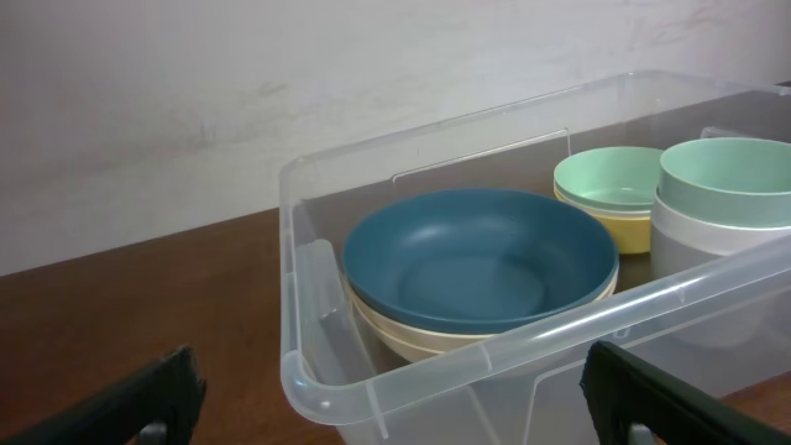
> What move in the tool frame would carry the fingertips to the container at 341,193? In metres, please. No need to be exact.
0.05 left, 0.07 down, 0.28 forward
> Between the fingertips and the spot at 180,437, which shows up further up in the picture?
The fingertips
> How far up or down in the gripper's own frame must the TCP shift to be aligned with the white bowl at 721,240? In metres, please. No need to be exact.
0.03 down
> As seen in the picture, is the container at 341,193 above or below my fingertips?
Above
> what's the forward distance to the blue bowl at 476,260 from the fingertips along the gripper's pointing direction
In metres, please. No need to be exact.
0.25
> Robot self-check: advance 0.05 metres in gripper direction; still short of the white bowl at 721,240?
Yes
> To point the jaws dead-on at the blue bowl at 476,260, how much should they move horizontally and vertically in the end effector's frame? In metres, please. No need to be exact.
0.07 right, 0.12 down
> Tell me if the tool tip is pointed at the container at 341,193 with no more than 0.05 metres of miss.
No
